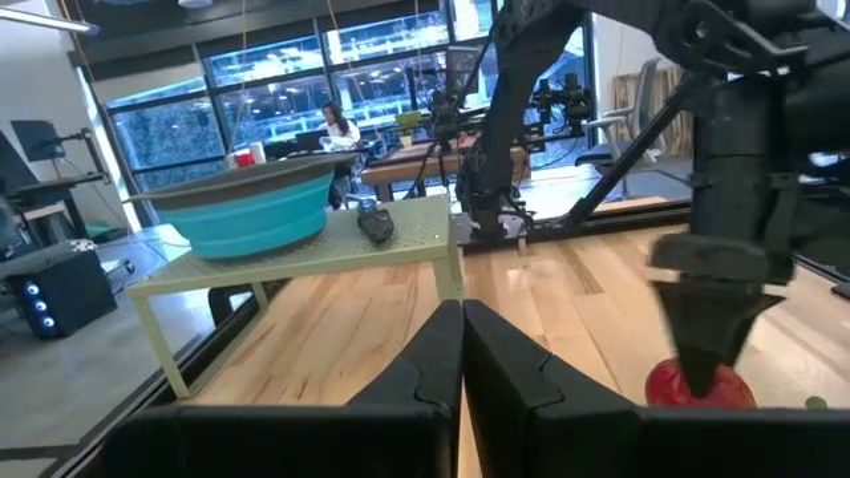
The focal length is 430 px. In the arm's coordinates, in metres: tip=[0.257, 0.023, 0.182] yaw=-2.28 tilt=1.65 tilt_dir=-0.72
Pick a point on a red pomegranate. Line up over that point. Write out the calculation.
Red pomegranate: pixel (668, 393)
Spot straight below the gripper: below the image
Error right in the image ≈ 0.125 m
Error up in the image ≈ 0.148 m
Image right, in the arm's axes = (cos(yaw), sin(yaw)) = (cos(-2.28), sin(-2.28)) = (-0.651, -0.759)
Image up, in the arm's axes = (-sin(yaw), cos(yaw)) = (0.759, -0.651)
Move = error right × image right + error up × image up = 0.125 × (-0.651, -0.759) + 0.148 × (0.759, -0.651) = (0.031, -0.191) m
Goal = tip + move = (0.257, 0.023) + (0.031, -0.191) = (0.288, -0.168) m
Length of the move = √(0.031² + (-0.191)²) = 0.193 m
Already lined up (within 0.02 m)? 0.193 ≥ 0.02, so no
